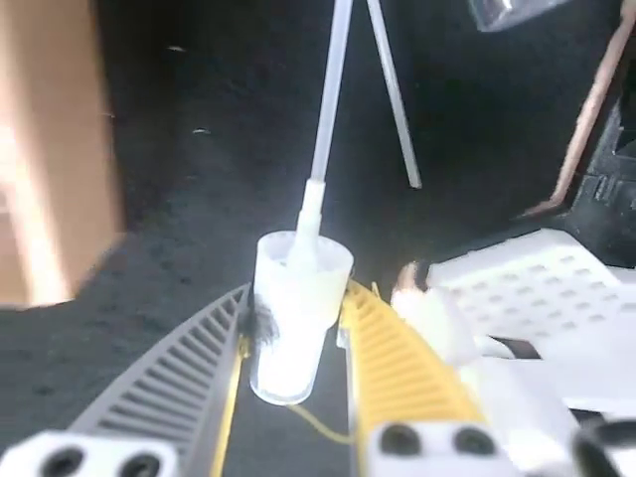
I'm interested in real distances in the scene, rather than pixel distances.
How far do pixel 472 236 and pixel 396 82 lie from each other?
0.239 feet

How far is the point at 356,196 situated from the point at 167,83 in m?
0.090

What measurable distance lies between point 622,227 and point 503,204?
5.0 cm

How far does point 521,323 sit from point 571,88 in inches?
3.78

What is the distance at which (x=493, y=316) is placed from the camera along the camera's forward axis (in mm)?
194

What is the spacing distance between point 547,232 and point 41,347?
0.262 metres

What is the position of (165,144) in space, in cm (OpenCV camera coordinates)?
(-6.1, -3.8, 19.4)

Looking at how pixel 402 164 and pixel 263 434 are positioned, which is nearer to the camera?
pixel 402 164

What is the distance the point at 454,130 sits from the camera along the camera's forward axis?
17.9cm

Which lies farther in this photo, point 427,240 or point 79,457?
point 427,240

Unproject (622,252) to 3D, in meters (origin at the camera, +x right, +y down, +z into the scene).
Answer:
(0.133, 0.009, 0.192)

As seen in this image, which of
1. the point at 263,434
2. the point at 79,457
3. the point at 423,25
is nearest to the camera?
the point at 79,457

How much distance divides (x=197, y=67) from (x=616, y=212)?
179 mm

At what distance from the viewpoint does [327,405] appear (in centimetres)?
24.0

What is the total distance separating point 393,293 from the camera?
20.6cm

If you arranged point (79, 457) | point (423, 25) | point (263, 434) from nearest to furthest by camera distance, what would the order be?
1. point (79, 457)
2. point (423, 25)
3. point (263, 434)

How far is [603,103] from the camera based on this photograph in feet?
0.557

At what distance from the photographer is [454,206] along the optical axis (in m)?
0.191

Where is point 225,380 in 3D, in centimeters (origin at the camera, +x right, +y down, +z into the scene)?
(-1.9, 3.4, 10.4)

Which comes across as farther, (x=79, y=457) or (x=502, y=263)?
(x=502, y=263)

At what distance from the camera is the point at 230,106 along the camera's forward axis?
184 mm

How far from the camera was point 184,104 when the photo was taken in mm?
186

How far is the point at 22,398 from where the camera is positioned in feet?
0.882
